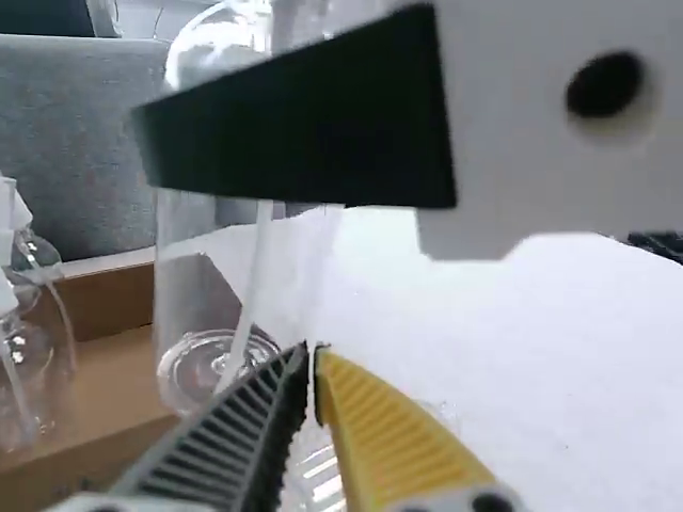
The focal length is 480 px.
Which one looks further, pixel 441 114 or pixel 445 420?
pixel 445 420

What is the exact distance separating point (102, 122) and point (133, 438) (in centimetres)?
30.2

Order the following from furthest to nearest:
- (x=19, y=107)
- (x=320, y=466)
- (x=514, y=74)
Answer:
1. (x=19, y=107)
2. (x=320, y=466)
3. (x=514, y=74)

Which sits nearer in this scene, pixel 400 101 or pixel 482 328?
pixel 400 101

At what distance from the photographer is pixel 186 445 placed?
88 mm

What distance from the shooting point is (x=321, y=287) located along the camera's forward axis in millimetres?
434

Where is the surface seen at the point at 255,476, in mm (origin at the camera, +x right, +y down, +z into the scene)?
(-15, 39, 85)

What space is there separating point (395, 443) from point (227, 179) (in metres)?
0.061

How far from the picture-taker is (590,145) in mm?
68

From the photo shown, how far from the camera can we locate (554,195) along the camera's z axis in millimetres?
73

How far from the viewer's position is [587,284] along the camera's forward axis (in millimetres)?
477

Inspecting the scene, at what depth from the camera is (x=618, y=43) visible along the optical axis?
0.061 m

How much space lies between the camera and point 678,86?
0.202 ft

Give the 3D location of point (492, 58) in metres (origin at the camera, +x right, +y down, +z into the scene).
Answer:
(0.020, -0.027, 0.066)

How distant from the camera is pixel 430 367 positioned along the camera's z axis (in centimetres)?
35.0

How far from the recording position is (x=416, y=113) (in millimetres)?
72

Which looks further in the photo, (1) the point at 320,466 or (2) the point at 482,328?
(2) the point at 482,328

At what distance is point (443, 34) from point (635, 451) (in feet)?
1.044

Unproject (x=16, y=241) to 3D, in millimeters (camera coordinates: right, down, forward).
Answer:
(-164, -8, 242)

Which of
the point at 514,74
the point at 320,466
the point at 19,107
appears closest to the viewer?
the point at 514,74

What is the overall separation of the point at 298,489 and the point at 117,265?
0.288m

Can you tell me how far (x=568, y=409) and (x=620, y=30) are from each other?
0.316 metres
